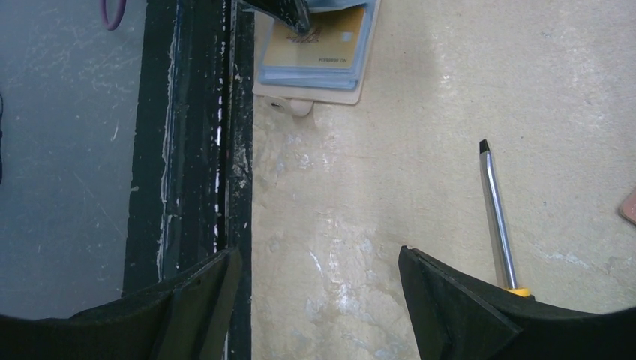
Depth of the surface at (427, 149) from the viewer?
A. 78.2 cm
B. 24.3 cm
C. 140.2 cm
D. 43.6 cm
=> B
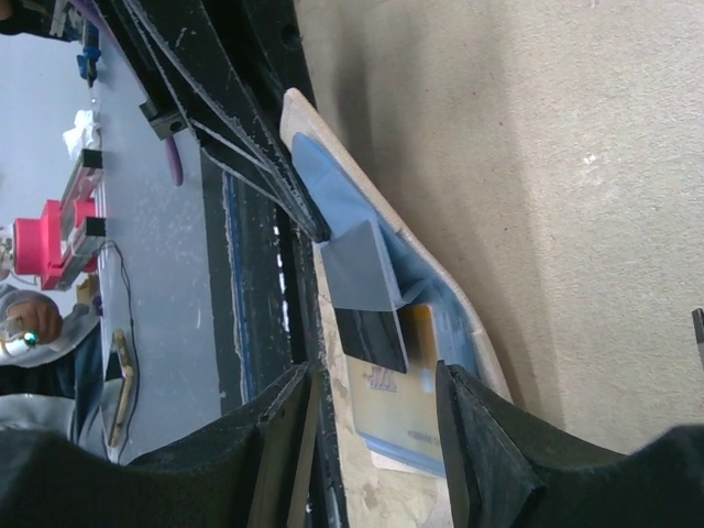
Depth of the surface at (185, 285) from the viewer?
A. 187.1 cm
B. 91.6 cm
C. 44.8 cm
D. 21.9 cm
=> C
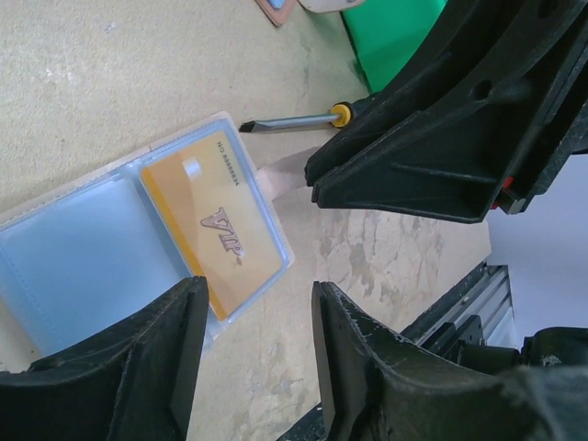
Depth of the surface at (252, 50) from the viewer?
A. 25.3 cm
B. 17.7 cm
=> A
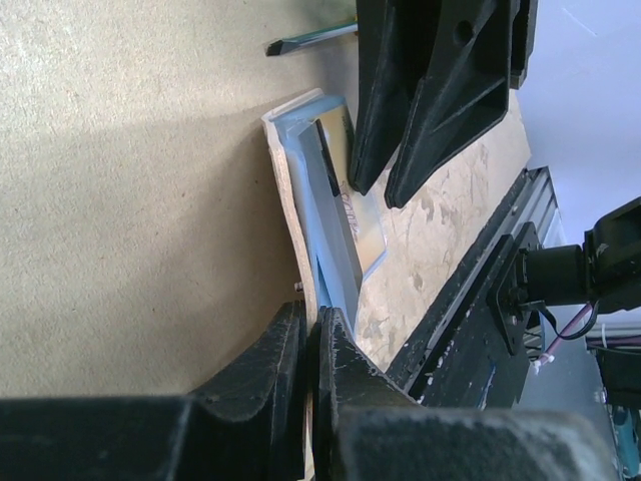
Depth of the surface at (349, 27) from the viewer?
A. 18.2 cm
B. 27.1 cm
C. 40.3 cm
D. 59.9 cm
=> B
